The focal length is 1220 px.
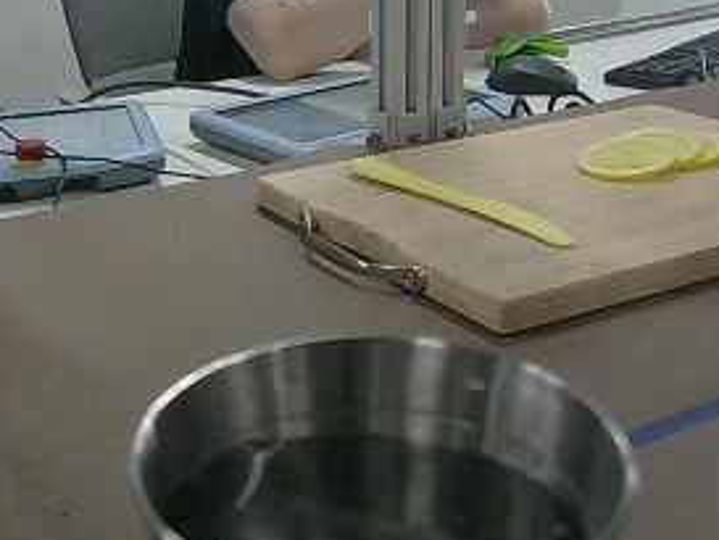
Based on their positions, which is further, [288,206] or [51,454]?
[288,206]

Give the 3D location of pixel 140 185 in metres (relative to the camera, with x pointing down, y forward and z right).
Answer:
(-0.079, 1.132, -0.204)

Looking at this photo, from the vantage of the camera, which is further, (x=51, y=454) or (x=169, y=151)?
(x=169, y=151)

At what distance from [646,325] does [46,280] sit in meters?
0.302

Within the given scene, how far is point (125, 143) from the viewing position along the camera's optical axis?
45.86 inches

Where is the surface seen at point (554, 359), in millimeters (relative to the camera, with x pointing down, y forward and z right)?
(38, 539, 84)

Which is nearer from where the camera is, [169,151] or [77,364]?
[77,364]

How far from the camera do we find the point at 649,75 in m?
1.462

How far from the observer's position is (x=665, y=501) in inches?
17.15

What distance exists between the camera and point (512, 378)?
0.226m

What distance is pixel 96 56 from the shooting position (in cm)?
206.1

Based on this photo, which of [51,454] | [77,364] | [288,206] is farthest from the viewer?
[288,206]

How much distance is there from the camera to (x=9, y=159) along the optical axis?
3.587ft

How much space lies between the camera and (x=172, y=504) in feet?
0.685

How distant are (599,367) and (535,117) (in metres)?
0.416

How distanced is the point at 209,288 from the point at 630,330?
208 mm

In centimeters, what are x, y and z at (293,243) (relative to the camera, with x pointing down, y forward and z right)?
(-1.5, 68.2, -3.7)

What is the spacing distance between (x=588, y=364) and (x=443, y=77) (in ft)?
1.169

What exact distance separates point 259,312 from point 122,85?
1.479 m

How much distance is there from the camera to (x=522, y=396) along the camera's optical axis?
8.85 inches

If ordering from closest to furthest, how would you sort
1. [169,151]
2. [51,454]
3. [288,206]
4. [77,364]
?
1. [51,454]
2. [77,364]
3. [288,206]
4. [169,151]

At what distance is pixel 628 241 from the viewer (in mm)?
624

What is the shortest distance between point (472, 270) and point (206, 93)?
92.9cm
